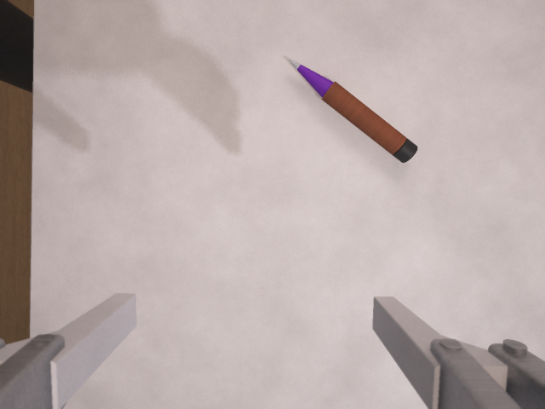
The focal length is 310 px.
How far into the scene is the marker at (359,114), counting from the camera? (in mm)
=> 220 millimeters from the camera.
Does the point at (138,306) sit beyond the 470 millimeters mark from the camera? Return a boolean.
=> False
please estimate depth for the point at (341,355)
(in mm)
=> Close to 246 millimeters.
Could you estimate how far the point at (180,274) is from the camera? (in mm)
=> Roughly 241 millimeters.
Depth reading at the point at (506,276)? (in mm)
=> I'd estimate 243 millimeters.
